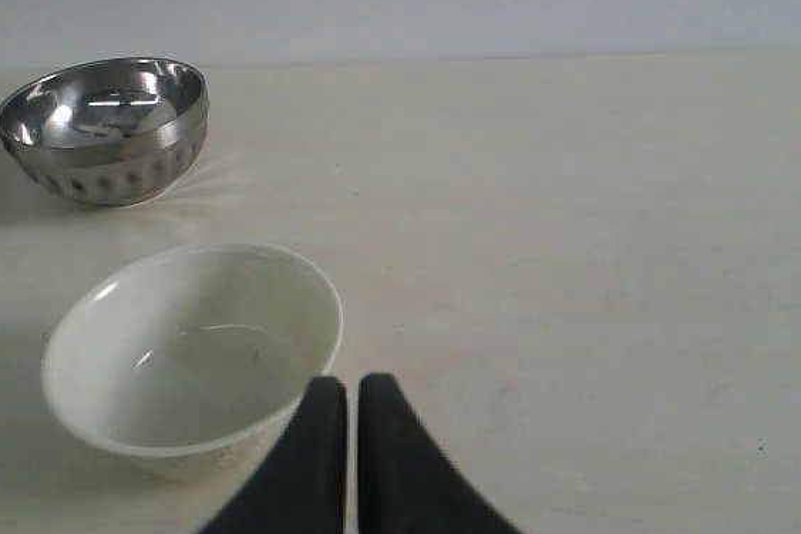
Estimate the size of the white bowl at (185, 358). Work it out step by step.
True size ~ 12.3 cm
Edges: (69, 429), (321, 272)
Size in the image = sqrt((321 - 69)**2 + (429 - 272)**2) = 297 px
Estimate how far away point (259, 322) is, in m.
0.359
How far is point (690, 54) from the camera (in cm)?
67.0
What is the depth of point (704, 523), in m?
0.284
